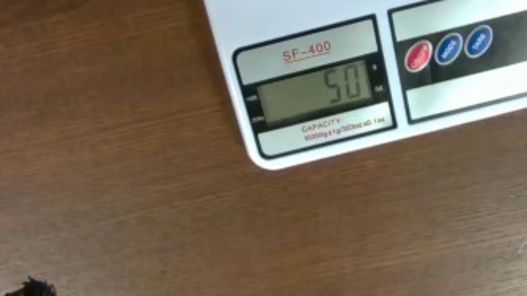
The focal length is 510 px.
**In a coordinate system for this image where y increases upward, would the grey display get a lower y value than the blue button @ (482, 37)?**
Yes

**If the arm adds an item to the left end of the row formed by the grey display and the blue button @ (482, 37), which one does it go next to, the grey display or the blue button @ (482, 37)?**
The grey display

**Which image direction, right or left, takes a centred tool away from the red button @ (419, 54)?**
Left

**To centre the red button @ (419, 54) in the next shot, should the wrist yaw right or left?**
Right

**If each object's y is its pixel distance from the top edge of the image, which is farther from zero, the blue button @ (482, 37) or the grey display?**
The grey display

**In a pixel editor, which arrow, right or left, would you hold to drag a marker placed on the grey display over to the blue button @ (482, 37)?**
Right

